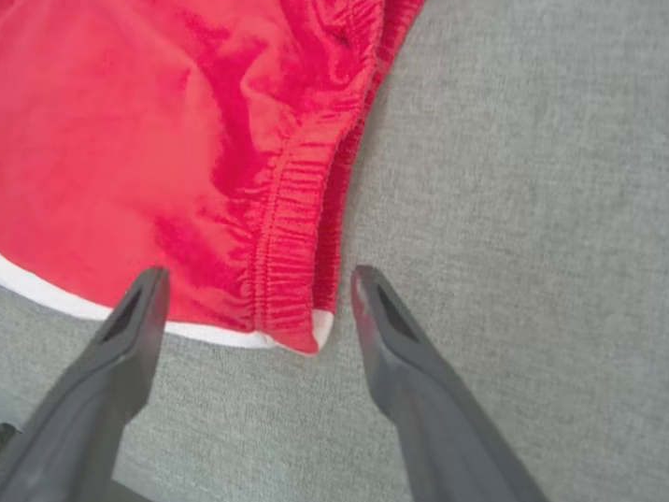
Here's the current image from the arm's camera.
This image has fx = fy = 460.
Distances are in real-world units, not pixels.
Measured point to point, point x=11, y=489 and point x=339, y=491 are 11.1 cm apart.
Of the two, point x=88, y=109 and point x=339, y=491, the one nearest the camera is point x=339, y=491.
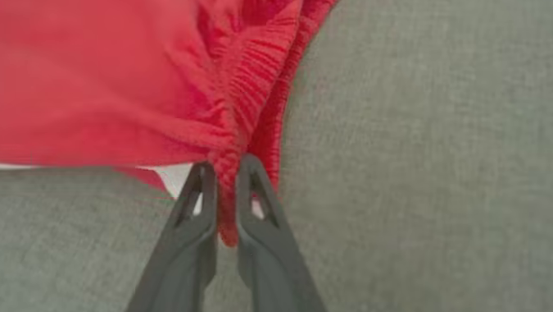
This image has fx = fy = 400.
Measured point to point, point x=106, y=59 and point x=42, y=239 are 7.6 cm apart.
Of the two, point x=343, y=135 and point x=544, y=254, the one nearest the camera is point x=544, y=254.
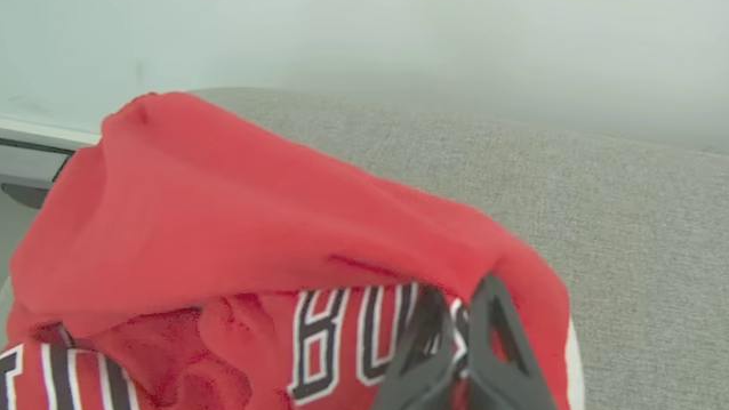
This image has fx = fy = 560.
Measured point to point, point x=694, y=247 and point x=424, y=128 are 15.8 cm apart.
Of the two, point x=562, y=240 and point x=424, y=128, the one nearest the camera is point x=562, y=240.
